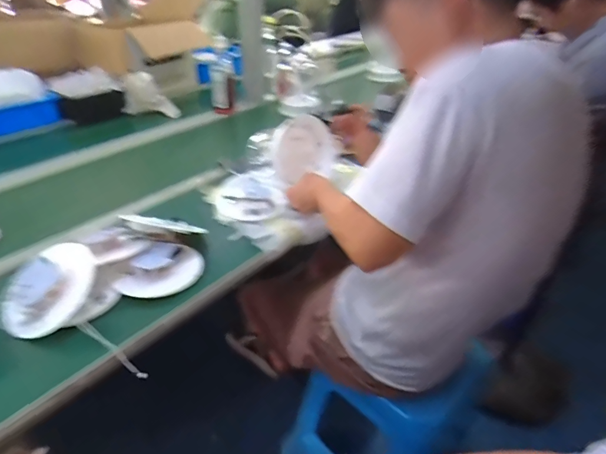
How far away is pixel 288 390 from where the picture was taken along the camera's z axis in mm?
1031

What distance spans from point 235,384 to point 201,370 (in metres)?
0.102

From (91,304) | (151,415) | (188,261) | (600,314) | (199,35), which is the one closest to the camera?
(91,304)

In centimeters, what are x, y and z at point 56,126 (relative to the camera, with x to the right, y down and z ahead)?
(-82.5, -33.6, 122.1)

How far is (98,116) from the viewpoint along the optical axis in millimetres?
1269

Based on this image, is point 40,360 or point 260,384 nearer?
point 40,360

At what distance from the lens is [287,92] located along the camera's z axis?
1.443 meters

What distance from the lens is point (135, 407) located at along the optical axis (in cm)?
98.8

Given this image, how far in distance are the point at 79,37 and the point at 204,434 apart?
1512 millimetres

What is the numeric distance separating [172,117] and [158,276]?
0.854 m

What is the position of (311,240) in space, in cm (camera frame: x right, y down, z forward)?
(1.5, 2.6, 77.2)

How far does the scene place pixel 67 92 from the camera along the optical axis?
1217 millimetres

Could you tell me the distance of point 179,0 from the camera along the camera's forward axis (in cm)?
215.8

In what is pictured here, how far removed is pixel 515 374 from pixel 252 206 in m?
1.000

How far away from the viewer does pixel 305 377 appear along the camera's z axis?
1041 mm

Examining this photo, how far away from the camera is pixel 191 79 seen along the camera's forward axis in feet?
5.172

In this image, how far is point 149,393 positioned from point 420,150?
93.3 centimetres

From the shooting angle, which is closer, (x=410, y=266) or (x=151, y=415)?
(x=410, y=266)

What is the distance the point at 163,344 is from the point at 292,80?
3.136ft

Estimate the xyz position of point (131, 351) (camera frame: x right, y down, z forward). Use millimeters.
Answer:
(-245, 178, 531)

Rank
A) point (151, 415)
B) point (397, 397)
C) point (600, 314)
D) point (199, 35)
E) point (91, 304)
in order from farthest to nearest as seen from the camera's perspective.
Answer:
1. point (600, 314)
2. point (199, 35)
3. point (151, 415)
4. point (397, 397)
5. point (91, 304)

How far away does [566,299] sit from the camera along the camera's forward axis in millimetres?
1700
